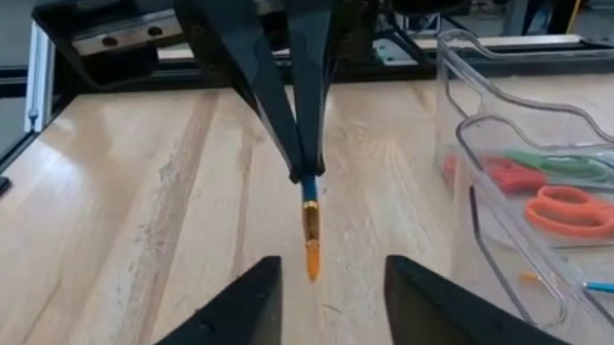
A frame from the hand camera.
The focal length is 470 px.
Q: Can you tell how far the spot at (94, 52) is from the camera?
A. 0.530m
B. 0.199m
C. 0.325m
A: B
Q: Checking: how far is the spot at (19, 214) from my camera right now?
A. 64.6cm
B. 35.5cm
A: B
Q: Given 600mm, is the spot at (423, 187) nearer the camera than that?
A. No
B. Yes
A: B
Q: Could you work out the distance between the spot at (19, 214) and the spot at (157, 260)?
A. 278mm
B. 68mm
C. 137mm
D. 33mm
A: C
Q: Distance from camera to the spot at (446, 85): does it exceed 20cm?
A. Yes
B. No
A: A
